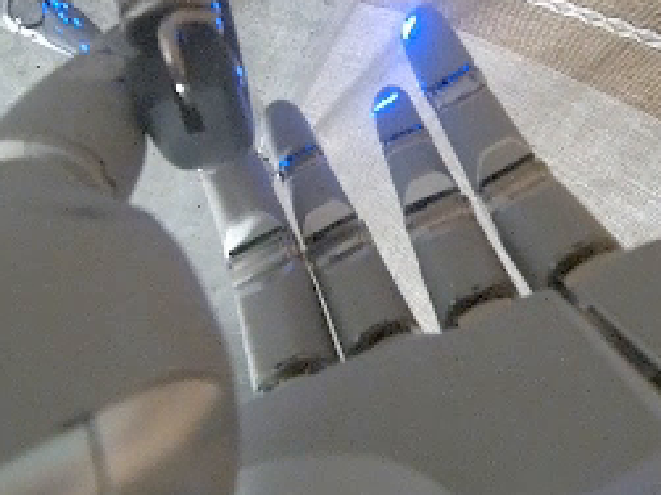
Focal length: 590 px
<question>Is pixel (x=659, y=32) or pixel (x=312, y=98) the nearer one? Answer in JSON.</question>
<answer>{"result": "pixel (x=659, y=32)"}</answer>
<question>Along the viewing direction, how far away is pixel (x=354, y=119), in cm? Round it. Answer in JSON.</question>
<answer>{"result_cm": 76}</answer>
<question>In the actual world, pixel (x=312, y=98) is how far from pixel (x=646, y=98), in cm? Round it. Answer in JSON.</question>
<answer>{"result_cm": 49}</answer>
